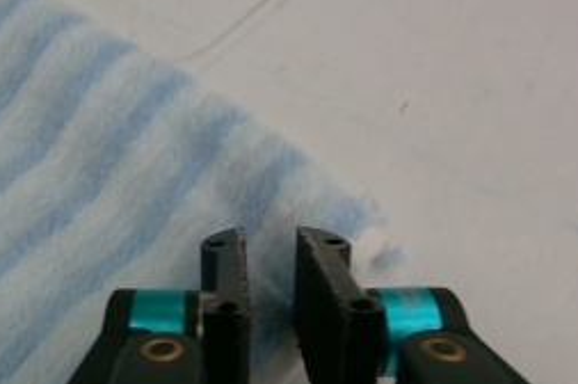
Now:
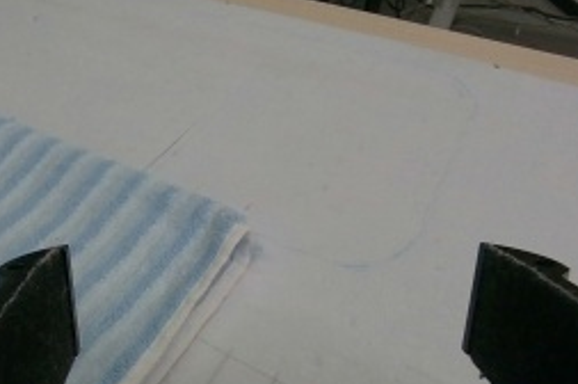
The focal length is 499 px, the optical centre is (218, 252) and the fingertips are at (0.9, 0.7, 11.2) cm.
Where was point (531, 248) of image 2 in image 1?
out of view
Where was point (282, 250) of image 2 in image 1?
[466, 191]
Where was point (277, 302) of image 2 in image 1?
[464, 284]
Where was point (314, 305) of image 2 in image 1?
[527, 293]
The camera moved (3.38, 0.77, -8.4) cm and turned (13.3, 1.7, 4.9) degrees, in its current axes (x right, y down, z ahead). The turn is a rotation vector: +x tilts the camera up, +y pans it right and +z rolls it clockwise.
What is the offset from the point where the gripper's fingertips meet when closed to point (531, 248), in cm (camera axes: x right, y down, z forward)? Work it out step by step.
Match in image 1: out of view, so can't triangulate
Depth by eye ≈ 21.4 cm
Right of the camera = (x - centre x) × depth / focal length = (531 - 218) × 21.4 / 499 = 13.4 cm
Down from the camera = (y - centre y) × depth / focal length = (248 - 252) × 21.4 / 499 = -0.2 cm
Offset = (right, down, depth) - fingertips = (13.4, -0.2, 21.4) - (0.9, 0.7, 11.2) = (12.5, -0.9, 10.2) cm
Would the fingertips close on that exact spot? no
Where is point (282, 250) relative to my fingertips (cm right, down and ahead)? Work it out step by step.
Match in image 1: (466, 191)
Lens distortion: small
Corrected for the turn = (466, 191) rotated by (-13.3, -1.7, -4.9) degrees = (445, 287)
Disparity in x = 445 - 282 = 163 px
Pixels from centre = 445 - 218 = 227 px
Depth = (focal length × move right - pixels from centre × move ahead) / disparity = (499 × 3.38 - 227 × (-8.4)) / 163 = (1686.62 - (-1906.8)) / 163 = 3593.42 / 163 = 22.0 cm
Right of the camera = (x - centre x) × depth / focal length = (282 - 218) × 22.0 / 499 = 2.8 cm
Down from the camera = (y - centre y) × depth / focal length = (250 - 252) × 22.0 / 499 = -0.1 cm
Offset = (right, down, depth) - fingertips = (2.8, -0.1, 22.0) - (0.9, 0.7, 11.2) = (1.9, -0.8, 10.8) cm
Would the fingertips close on that exact spot? no
